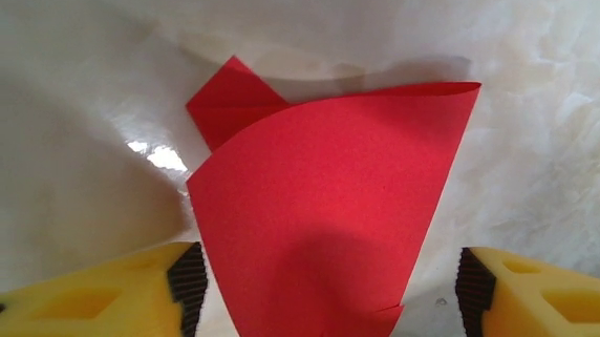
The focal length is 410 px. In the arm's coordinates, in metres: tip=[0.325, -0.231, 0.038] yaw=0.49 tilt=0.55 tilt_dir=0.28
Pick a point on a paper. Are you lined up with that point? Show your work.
Paper: at (325, 205)
Where the gripper would land: (297, 215)
Gap right in the picture ≈ 0.009 m
Gap up in the picture ≈ 0.000 m
Picture right, in the arm's axes = (cos(yaw), sin(yaw)) = (cos(0.49), sin(0.49)) = (0.882, 0.471)
Picture up, in the arm's axes = (-sin(yaw), cos(yaw)) = (-0.471, 0.882)
Move = gap right × picture right + gap up × picture up = 0.009 × (0.882, 0.471) + 0.000 × (-0.471, 0.882) = (0.008, 0.004) m
Target = tip + move = (0.325, -0.231) + (0.008, 0.004) = (0.333, -0.227) m
Distance to move = √(0.008² + 0.004²) = 0.009 m
Lined up (within 0.02 m)? 0.009 < 0.02, so yes
